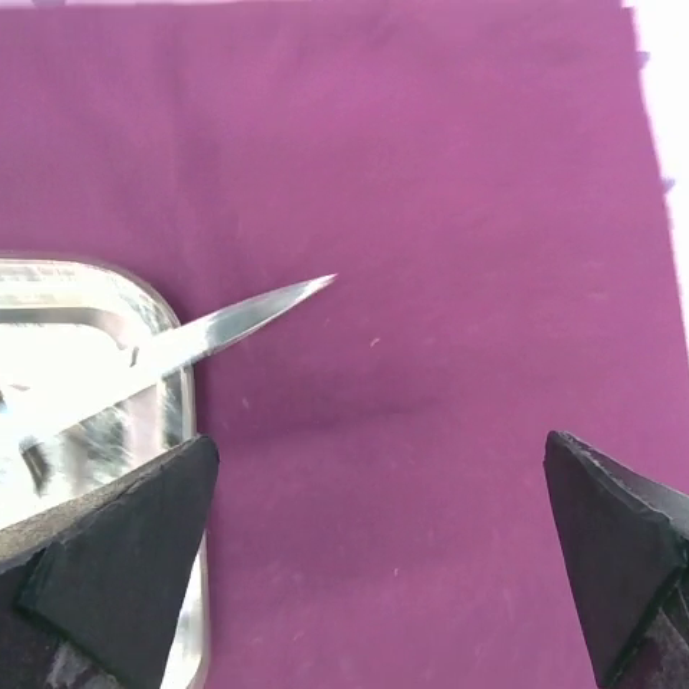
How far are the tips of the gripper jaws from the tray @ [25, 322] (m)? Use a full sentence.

The straight-line distance between the gripper tips and the tray @ [25, 322] is 0.123 meters.

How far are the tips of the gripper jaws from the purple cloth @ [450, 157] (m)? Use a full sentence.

The straight-line distance between the gripper tips and the purple cloth @ [450, 157] is 0.126 meters.

